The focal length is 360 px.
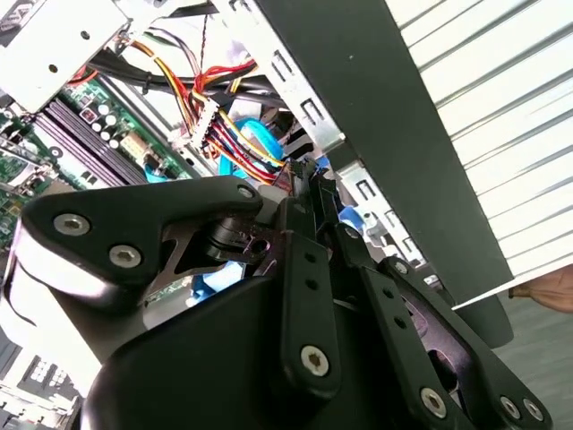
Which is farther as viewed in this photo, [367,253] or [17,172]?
[17,172]

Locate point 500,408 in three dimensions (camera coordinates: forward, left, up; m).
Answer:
(0.077, -0.048, -0.043)

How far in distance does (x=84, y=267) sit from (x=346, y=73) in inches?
4.34

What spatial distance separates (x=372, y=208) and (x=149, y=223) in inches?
4.80

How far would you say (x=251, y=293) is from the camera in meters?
0.08

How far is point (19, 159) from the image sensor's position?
1.044 ft

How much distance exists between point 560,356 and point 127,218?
6.937 feet

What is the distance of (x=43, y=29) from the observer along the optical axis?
0.13m

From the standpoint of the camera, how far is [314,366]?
6.3cm

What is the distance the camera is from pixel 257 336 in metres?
0.07

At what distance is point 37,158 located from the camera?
0.32 m

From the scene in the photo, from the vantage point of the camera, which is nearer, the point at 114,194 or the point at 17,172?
the point at 114,194

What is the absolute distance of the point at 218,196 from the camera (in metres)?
0.10

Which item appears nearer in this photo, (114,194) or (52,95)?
(114,194)

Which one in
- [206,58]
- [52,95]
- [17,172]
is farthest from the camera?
[17,172]

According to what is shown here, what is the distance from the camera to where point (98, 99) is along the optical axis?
0.29 metres

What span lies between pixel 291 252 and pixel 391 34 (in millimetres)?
88

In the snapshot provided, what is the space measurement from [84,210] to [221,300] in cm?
3.4

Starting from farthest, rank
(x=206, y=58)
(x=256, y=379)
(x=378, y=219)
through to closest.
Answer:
(x=206, y=58), (x=378, y=219), (x=256, y=379)

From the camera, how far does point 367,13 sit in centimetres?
12.0

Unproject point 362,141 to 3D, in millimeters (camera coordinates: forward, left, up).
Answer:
(150, -33, 30)

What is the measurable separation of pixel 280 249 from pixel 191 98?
0.624ft

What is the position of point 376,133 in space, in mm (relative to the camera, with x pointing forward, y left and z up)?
(147, -38, 33)
